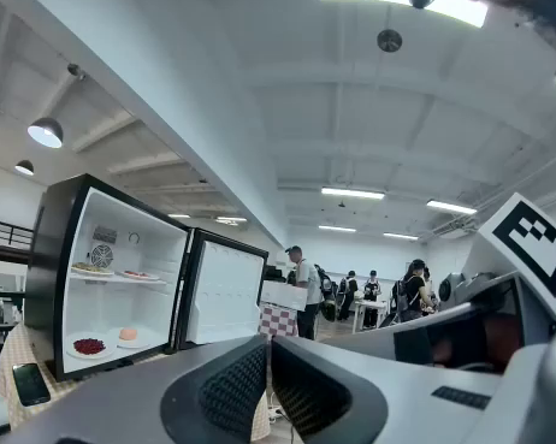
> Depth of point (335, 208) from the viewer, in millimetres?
5441 millimetres
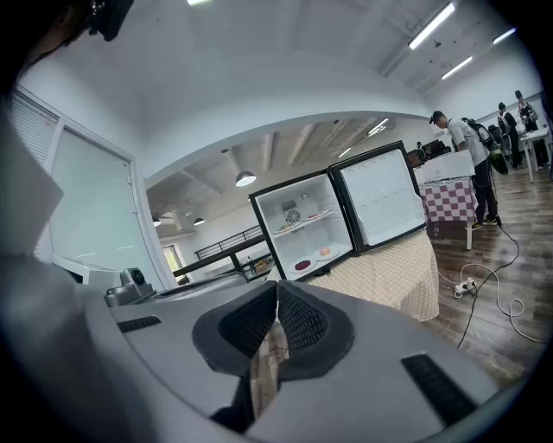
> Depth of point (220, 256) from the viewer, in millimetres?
1303 millimetres
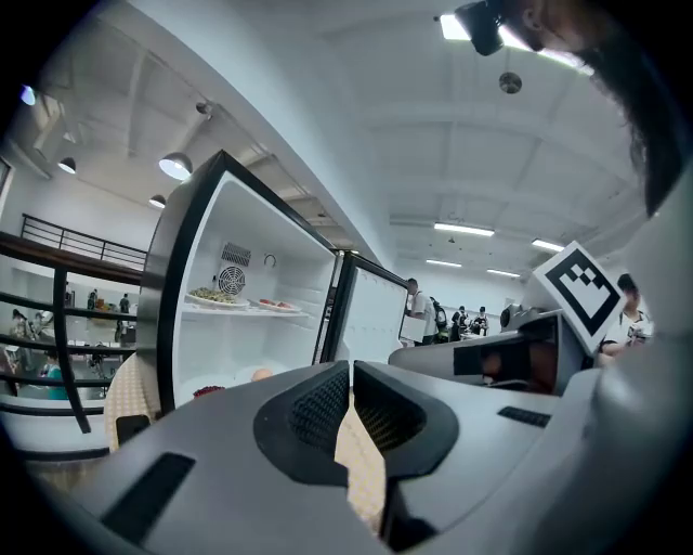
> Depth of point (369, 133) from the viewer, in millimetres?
2232 millimetres
